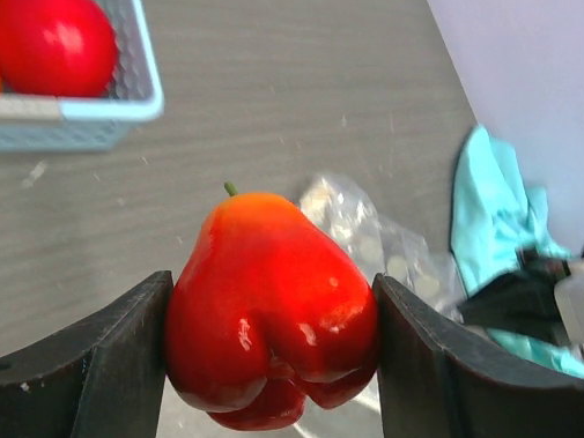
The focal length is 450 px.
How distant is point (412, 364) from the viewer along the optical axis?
3.81 inches

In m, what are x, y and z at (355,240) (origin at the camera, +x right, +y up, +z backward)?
(0.066, -0.023, -0.476)

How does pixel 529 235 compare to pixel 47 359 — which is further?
pixel 529 235

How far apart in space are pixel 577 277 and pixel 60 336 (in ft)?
1.054

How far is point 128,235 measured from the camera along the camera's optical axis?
33.6 cm

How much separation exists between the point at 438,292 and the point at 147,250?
361mm

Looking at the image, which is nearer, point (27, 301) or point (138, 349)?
point (138, 349)

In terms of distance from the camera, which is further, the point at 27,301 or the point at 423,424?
the point at 27,301

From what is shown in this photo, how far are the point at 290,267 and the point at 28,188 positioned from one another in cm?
26.0

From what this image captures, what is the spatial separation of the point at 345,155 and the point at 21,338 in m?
0.367

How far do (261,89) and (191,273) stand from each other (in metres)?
0.375

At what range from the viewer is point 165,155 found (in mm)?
377

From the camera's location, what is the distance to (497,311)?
1.301 feet

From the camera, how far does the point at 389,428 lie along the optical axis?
0.115 meters

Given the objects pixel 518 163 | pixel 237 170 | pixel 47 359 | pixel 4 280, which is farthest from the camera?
pixel 518 163

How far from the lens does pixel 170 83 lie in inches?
15.85

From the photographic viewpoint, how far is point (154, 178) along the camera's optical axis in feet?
1.194

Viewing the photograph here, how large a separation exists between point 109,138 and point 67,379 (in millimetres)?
283

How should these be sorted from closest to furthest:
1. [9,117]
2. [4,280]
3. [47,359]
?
[47,359] < [9,117] < [4,280]

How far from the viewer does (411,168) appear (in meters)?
0.595

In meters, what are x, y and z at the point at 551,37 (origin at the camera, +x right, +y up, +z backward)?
(0.397, 0.278, -0.710)

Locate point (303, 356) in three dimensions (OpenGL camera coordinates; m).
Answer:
(0.003, -0.033, -0.108)

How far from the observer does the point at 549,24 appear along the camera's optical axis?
0.707m
